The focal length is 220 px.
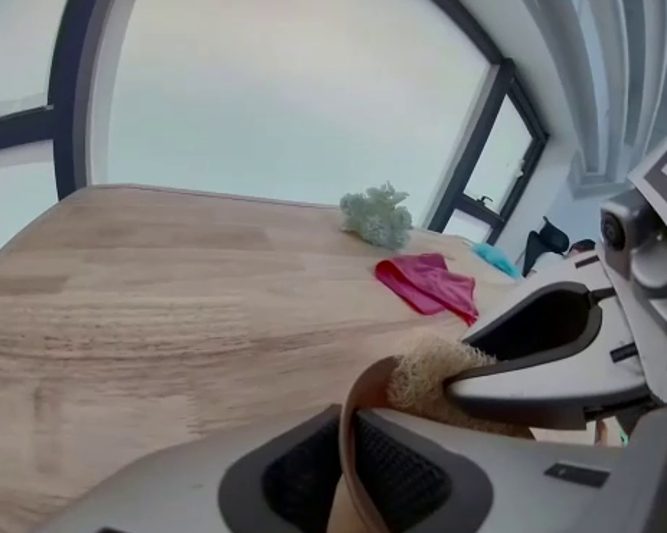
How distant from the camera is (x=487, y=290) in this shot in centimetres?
41.0

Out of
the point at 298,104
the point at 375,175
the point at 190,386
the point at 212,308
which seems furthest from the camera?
the point at 375,175

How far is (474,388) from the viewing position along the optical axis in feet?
0.277

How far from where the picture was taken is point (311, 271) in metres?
0.255

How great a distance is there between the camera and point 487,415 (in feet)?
0.251

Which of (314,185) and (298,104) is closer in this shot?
(298,104)

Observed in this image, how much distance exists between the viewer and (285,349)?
0.491 ft

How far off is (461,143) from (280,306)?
52.93 inches

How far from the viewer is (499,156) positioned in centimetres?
118.0

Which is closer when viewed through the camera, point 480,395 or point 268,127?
point 480,395

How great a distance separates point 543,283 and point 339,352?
14.9 centimetres

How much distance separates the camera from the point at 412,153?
0.967 metres

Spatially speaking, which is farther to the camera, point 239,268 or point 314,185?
point 314,185

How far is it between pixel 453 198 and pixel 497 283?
2.602 ft

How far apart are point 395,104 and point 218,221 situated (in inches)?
35.26

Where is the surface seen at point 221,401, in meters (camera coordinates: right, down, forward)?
(-0.066, 0.076, 0.103)

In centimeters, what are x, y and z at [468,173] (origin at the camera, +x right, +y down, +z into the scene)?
(75.1, -54.2, 106.8)

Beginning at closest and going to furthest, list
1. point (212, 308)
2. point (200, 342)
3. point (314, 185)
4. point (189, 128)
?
point (200, 342), point (212, 308), point (189, 128), point (314, 185)

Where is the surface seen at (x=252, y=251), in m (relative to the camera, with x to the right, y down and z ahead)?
(-0.097, -0.019, 0.255)

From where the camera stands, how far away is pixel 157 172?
1.937 feet

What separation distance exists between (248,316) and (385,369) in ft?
0.371

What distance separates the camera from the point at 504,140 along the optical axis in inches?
43.91

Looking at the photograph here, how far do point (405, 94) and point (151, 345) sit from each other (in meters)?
1.115
